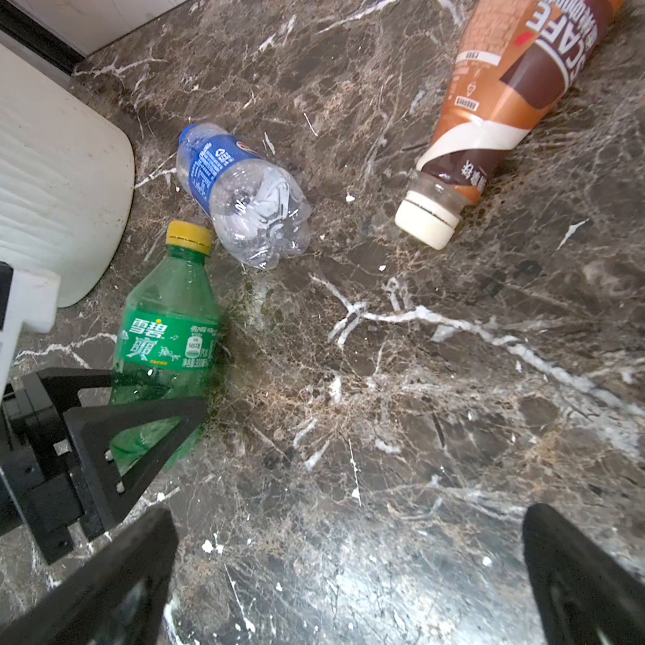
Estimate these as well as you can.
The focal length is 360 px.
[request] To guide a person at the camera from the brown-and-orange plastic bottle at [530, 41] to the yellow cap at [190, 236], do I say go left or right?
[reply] left
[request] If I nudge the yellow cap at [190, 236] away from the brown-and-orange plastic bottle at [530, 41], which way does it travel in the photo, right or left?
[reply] left
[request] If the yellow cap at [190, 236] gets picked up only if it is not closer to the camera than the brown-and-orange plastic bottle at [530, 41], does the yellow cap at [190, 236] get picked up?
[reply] yes
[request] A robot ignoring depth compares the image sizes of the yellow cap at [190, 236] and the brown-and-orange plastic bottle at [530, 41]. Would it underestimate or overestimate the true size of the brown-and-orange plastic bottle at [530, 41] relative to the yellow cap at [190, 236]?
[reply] overestimate
